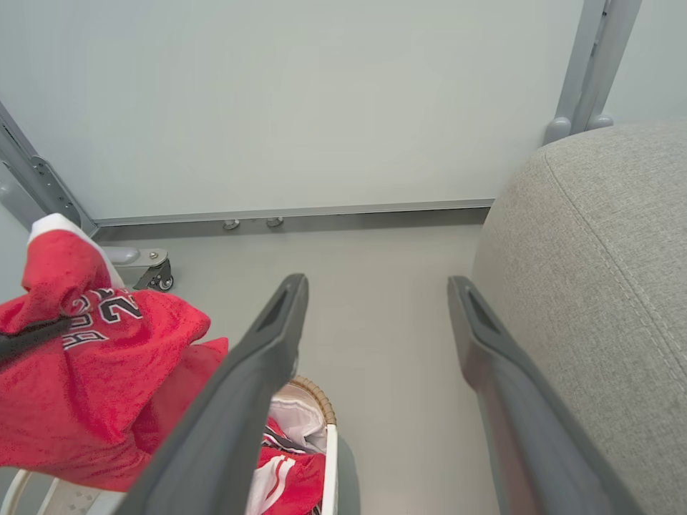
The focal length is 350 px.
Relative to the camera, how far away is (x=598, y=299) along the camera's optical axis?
0.709 ft

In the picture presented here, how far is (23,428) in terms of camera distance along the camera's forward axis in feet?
0.59

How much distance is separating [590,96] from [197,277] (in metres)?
0.79

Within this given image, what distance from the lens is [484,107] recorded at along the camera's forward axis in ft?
1.84

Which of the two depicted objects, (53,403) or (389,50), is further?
(389,50)

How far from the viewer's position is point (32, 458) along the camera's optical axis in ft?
0.60

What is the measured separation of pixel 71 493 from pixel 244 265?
1.498 feet

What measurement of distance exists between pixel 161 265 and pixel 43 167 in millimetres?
308

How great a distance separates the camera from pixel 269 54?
53.6 cm

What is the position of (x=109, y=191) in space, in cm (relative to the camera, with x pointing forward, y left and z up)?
(73.8, 48.0, 13.6)

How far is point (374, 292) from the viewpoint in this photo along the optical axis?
2.119 ft

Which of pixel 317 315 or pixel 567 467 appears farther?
pixel 317 315

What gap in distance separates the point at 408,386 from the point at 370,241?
0.33 meters

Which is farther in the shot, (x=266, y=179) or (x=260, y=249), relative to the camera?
(x=260, y=249)

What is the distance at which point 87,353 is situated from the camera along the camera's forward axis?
0.20 m

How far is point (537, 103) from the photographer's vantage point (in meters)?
0.55

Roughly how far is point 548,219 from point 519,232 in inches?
1.30

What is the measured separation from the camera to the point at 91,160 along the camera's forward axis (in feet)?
2.26

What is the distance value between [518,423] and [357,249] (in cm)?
67.5

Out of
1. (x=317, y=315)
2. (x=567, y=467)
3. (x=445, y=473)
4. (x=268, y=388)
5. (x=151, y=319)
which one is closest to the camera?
(x=567, y=467)

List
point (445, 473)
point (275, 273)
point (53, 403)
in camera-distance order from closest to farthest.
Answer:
point (53, 403), point (445, 473), point (275, 273)

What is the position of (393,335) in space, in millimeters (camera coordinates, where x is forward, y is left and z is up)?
(574, -84, -128)

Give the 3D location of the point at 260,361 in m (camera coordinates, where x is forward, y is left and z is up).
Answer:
(0.079, 0.018, -0.023)
